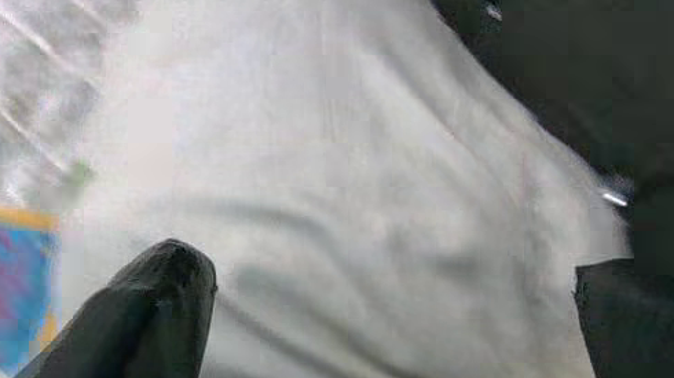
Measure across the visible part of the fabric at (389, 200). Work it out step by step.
Physical size ≈ 28.0 cm
Edges: (65, 223), (595, 187)
Size in the image = √((595 − 65)² + (223 − 187)²) = 531 px
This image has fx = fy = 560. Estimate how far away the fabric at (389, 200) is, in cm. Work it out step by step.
Distance from the camera = focal length × physical size / size in the image = 560 × 28.0 / 531 = 29.5 cm
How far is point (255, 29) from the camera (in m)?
0.345
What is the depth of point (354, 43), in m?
0.337
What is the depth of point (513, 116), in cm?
32.1
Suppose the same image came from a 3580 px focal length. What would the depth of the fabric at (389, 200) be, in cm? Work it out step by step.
Distance from the camera = focal length × physical size / size in the image = 3580 × 28.0 / 531 = 188.8 cm
